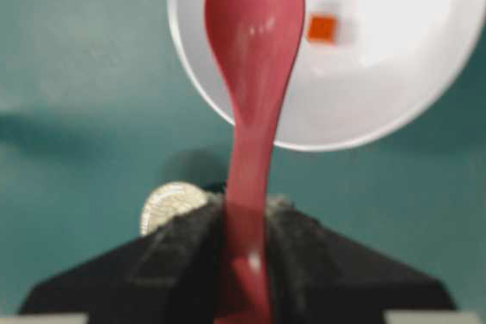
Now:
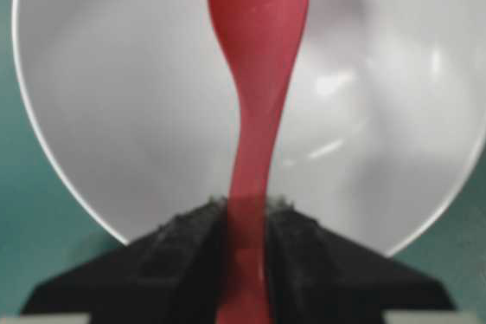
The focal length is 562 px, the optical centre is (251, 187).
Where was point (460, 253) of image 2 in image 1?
[479, 171]
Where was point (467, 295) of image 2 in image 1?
[482, 209]
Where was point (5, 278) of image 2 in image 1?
[117, 176]
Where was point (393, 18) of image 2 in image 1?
out of view
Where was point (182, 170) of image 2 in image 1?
hidden
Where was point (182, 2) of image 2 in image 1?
out of view
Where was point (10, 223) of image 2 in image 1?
[130, 130]
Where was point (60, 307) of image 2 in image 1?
on the gripper
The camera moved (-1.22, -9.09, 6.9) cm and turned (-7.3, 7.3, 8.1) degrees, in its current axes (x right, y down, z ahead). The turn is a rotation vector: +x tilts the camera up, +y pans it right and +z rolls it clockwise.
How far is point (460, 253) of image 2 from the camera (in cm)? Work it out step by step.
In image 1: (479, 171)
Lens distortion: small
With the camera's turn undone = (479, 171) rotated by (7.3, -7.3, -8.1) degrees = (393, 75)
Disparity in y = 75 - 253 = -178 px
Pixels from centre = 75 - 187 = -112 px
Depth = (focal length × move down - pixels from centre × move ahead) / disparity = (562 × (-9.09) - (-112) × 6.9) / (-178) = (-5108.58 - (-772.8)) / (-178) = -4335.78 / (-178) = 24.4 cm
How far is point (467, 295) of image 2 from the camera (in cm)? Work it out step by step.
In image 1: (482, 209)
Lens distortion: small
With the camera's turn undone = (482, 209) rotated by (7.3, -7.3, -8.1) degrees = (399, 111)
Disparity in y = 111 - 295 = -184 px
Pixels from centre = 111 - 187 = -76 px
Depth = (focal length × move down - pixels from centre × move ahead) / disparity = (562 × (-9.09) - (-76) × 6.9) / (-184) = (-5108.58 - (-524.4)) / (-184) = -4584.18 / (-184) = 24.9 cm
